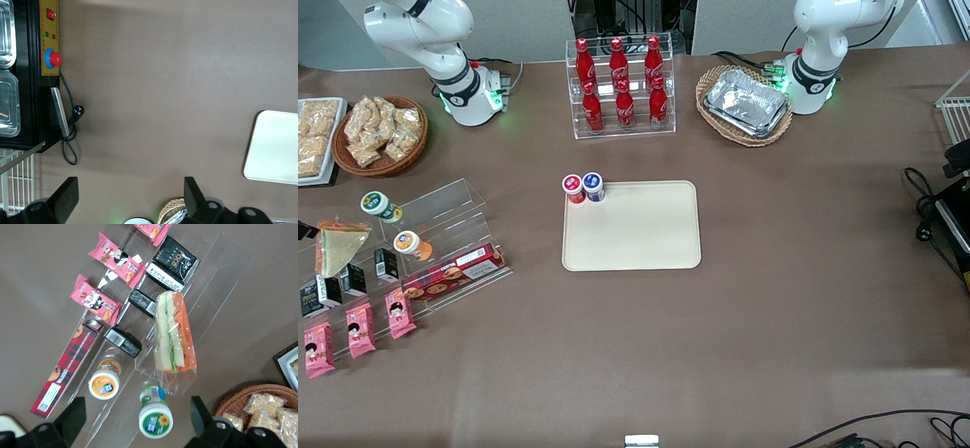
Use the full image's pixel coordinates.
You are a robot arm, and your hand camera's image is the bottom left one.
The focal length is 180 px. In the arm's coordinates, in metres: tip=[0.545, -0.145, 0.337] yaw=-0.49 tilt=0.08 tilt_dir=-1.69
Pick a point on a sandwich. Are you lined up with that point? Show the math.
Sandwich: at (174, 333)
Spot straight below the gripper: (144, 330)
Error right in the image ≈ 0.049 m
Error up in the image ≈ 0.033 m
Image right, in the arm's axes = (cos(yaw), sin(yaw)) = (cos(-0.49), sin(-0.49)) = (0.882, -0.471)
Image up, in the arm's axes = (-sin(yaw), cos(yaw)) = (0.471, 0.882)
Move = error right × image right + error up × image up = 0.049 × (0.882, -0.471) + 0.033 × (0.471, 0.882) = (0.059, 0.006) m
Goal = tip + move = (0.545, -0.145) + (0.059, 0.006) = (0.604, -0.139) m
Distance to move = √(0.059² + 0.006²) = 0.059 m
Lined up (within 0.02 m)? 0.059 ≥ 0.02, so no
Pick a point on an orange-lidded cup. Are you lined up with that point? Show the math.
Orange-lidded cup: at (104, 384)
Spot straight below the gripper: (144, 330)
Error right in the image ≈ -0.073 m
Error up in the image ≈ -0.071 m
Image right, in the arm's axes = (cos(yaw), sin(yaw)) = (cos(-0.49), sin(-0.49)) = (0.882, -0.471)
Image up, in the arm's axes = (-sin(yaw), cos(yaw)) = (0.471, 0.882)
Move = error right × image right + error up × image up = -0.073 × (0.882, -0.471) + (-0.071) × (0.471, 0.882) = (-0.098, -0.028) m
Goal = tip + move = (0.545, -0.145) + (-0.098, -0.028) = (0.447, -0.173) m
Distance to move = √((-0.098)² + (-0.028)²) = 0.102 m
Lined up (within 0.02 m)? 0.102 ≥ 0.02, so no
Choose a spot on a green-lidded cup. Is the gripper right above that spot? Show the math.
Green-lidded cup: at (155, 416)
Spot straight below the gripper: (144, 330)
Error right in the image ≈ 0.018 m
Error up in the image ≈ -0.099 m
Image right, in the arm's axes = (cos(yaw), sin(yaw)) = (cos(-0.49), sin(-0.49)) = (0.882, -0.471)
Image up, in the arm's axes = (-sin(yaw), cos(yaw)) = (0.471, 0.882)
Move = error right × image right + error up × image up = 0.018 × (0.882, -0.471) + (-0.099) × (0.471, 0.882) = (-0.031, -0.096) m
Goal = tip + move = (0.545, -0.145) + (-0.031, -0.096) = (0.514, -0.241) m
Distance to move = √((-0.031)² + (-0.096)²) = 0.101 m
Lined up (within 0.02 m)? 0.101 ≥ 0.02, so no
